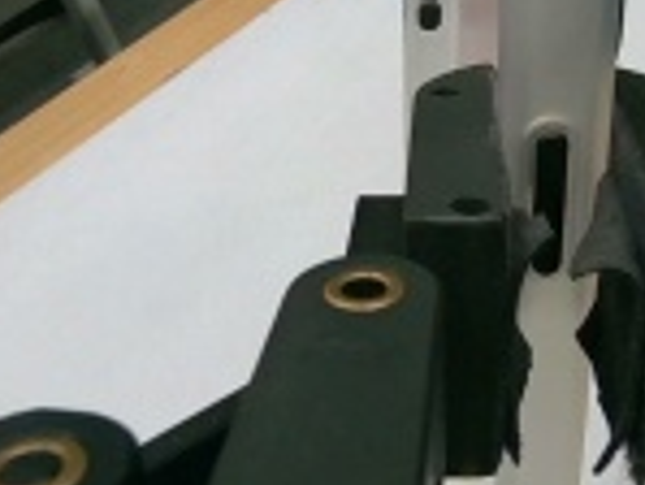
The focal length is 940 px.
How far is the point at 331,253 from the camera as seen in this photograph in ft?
1.18

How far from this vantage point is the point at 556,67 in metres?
0.09

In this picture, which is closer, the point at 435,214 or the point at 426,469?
the point at 426,469

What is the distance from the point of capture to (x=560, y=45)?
87mm

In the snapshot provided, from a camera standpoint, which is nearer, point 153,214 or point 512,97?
point 512,97

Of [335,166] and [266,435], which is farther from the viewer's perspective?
[335,166]

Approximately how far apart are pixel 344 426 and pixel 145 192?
377 millimetres

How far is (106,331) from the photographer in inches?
14.40

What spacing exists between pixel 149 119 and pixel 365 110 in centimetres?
11.5

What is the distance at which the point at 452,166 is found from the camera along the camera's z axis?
3.55 inches

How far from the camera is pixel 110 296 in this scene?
38.0 centimetres

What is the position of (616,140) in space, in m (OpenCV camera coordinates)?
(0.030, -0.010, 0.093)

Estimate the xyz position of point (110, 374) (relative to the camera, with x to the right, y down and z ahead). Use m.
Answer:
(-0.071, 0.045, 0.346)

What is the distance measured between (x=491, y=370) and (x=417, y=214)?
16 mm

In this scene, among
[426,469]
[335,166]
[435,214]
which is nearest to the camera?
[426,469]

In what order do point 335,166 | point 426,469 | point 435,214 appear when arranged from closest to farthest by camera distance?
point 426,469 < point 435,214 < point 335,166

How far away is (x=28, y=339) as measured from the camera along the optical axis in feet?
1.23

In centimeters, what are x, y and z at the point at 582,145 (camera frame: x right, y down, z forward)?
(2.6, -1.0, 9.1)

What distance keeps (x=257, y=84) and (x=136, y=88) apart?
102mm

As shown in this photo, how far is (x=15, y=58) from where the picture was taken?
2217 mm

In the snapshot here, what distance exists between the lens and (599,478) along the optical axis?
0.25 m

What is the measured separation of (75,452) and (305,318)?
0.02m

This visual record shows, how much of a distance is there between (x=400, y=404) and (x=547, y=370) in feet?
0.14
